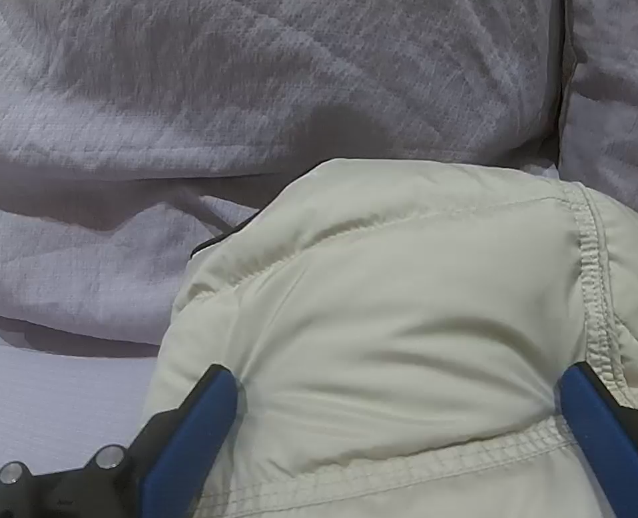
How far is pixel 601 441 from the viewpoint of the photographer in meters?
0.073

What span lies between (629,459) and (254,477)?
0.093 m

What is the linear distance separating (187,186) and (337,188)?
11.6cm

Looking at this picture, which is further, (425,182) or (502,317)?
(425,182)

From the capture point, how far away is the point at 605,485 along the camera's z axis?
67 millimetres

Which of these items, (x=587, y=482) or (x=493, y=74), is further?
(x=493, y=74)

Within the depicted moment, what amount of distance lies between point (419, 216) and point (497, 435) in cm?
7.0

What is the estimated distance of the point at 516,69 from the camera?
0.663 feet

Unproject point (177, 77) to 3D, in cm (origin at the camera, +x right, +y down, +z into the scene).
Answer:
(-7.7, -9.2, 19.1)

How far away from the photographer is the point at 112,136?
0.206 m

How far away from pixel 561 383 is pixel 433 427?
0.128 feet

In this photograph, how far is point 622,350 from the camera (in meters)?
0.097

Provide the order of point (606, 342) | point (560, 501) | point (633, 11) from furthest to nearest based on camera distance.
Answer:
1. point (633, 11)
2. point (606, 342)
3. point (560, 501)

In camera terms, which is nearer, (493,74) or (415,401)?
(415,401)

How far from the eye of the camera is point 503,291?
10.4 cm

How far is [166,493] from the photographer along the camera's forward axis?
0.073 metres

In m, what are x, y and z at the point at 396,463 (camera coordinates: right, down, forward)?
(0.018, 0.051, 0.092)

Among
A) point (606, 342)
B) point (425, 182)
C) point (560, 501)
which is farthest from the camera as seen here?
point (425, 182)

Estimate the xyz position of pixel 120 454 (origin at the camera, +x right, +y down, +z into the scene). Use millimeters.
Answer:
(-45, 41, 74)

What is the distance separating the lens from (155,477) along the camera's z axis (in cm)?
7.2

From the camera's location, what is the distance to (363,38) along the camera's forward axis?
174mm

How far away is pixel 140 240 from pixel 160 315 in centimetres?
4.5

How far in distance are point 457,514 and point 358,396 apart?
40mm
